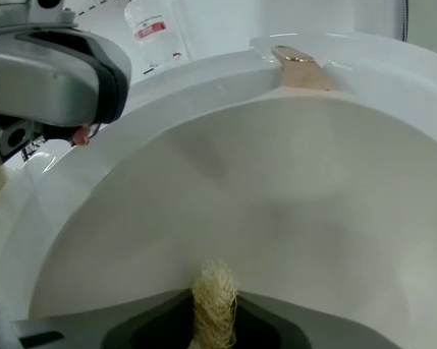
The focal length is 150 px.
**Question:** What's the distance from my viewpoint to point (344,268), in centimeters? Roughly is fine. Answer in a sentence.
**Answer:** From the viewpoint of this photo, point (344,268) is 9 centimeters away.

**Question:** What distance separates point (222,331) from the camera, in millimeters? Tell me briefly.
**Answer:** The distance between the lens and point (222,331) is 60 millimeters.

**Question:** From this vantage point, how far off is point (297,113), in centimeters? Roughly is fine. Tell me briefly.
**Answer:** In camera coordinates, point (297,113) has a depth of 11 centimeters.

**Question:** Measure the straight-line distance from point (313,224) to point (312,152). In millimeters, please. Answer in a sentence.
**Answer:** In the real scene, point (313,224) and point (312,152) are separated by 61 millimeters, point to point.

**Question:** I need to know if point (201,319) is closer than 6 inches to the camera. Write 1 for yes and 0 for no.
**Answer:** 1

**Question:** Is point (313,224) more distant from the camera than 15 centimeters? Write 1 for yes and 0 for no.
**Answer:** 0

